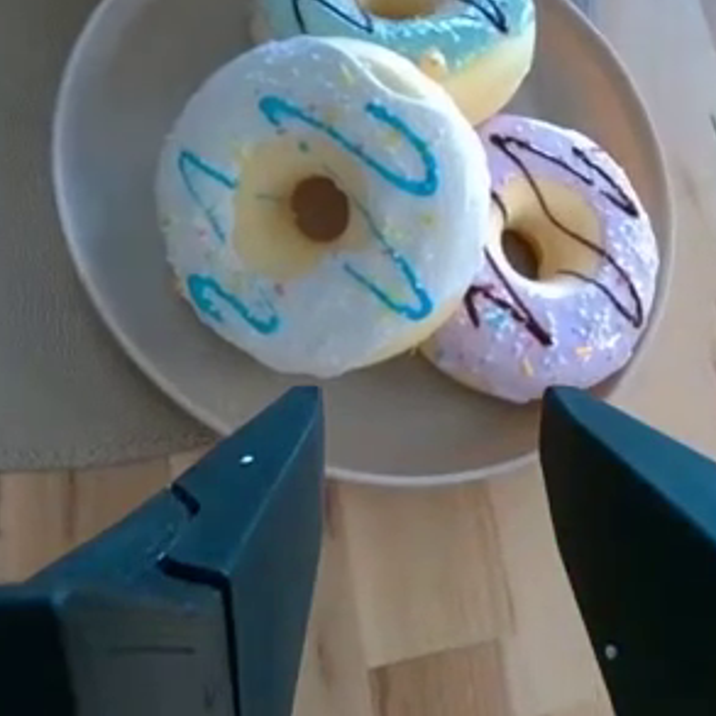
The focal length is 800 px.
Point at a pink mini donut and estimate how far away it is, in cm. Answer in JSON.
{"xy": [543, 328], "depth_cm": 21.2}
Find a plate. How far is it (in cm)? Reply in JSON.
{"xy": [419, 433], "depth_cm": 21.4}
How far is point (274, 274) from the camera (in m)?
0.193
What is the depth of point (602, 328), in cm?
21.7
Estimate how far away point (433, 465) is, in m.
0.207
